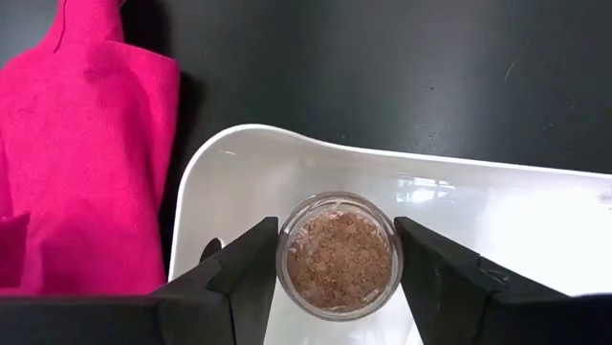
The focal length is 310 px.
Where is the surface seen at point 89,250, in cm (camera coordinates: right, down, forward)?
(-12.4, 4.2, 17.3)

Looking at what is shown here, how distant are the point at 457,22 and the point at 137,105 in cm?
17.4

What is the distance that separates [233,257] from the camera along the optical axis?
7.3cm

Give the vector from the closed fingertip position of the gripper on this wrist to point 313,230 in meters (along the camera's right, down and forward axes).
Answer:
(-0.009, 0.000, -0.004)

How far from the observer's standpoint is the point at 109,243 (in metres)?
0.170

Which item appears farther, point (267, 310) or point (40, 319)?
point (267, 310)

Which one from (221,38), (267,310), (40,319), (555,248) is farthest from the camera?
(221,38)

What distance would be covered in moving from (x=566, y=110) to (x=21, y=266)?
0.293 meters

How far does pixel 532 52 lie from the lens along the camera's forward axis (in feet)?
0.506

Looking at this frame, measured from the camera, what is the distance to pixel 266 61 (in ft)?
0.574

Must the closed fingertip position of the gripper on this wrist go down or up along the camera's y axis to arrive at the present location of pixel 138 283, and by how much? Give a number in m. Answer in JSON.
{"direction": "down", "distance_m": 0.039}

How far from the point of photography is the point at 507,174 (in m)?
0.152

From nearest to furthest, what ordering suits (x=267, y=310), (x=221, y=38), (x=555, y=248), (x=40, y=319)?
1. (x=40, y=319)
2. (x=267, y=310)
3. (x=555, y=248)
4. (x=221, y=38)

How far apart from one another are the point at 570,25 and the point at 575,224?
9.8 cm

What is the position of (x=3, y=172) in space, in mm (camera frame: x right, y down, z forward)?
(-189, -2, 191)

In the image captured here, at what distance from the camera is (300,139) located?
4.06 inches

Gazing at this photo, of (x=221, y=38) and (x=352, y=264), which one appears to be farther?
(x=221, y=38)

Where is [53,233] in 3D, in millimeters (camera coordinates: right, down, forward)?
(-146, 33, 175)

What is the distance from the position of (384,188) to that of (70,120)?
173mm

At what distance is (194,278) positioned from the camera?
0.207 ft

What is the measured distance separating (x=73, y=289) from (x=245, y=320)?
0.158m

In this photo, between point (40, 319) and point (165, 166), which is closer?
point (40, 319)

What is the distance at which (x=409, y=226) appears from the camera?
9.7cm

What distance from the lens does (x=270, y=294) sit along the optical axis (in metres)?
0.089

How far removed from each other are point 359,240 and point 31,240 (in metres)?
0.185

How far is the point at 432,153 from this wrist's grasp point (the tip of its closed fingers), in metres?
0.081

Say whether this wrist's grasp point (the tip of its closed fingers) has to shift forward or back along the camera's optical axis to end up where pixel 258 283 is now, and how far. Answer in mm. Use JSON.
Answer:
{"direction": "back", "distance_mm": 34}
